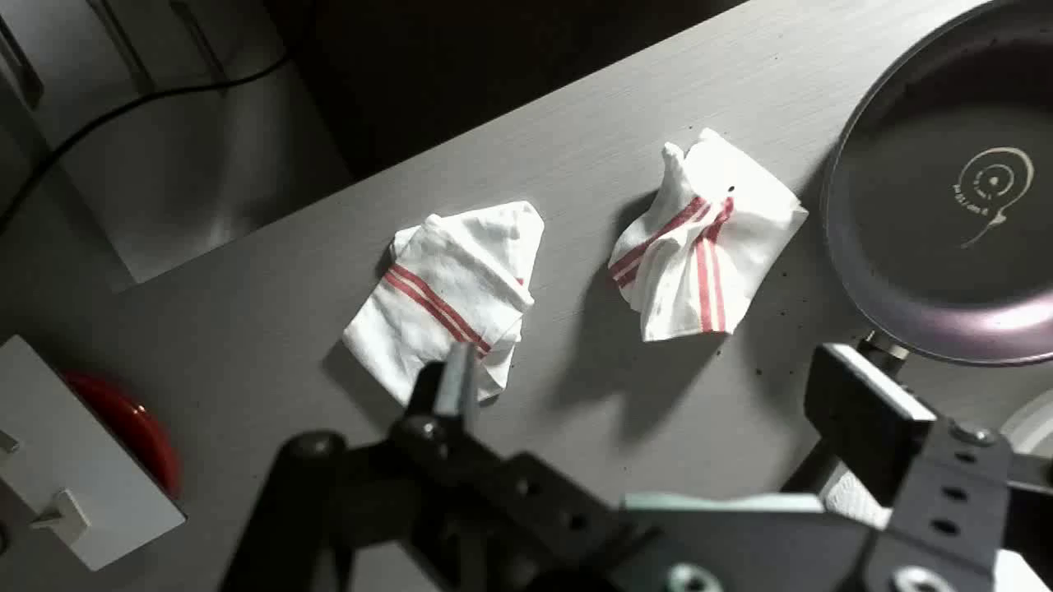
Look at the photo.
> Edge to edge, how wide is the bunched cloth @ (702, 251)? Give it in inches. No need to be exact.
Approximately 5 inches.
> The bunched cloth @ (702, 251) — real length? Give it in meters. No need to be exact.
around 0.19 meters
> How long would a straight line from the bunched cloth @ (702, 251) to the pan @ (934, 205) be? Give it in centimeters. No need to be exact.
Estimated: 21 centimeters.
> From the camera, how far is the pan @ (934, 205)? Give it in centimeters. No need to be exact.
I'd say 55 centimeters.
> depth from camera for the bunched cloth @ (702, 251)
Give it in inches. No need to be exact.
Its depth is about 22 inches.
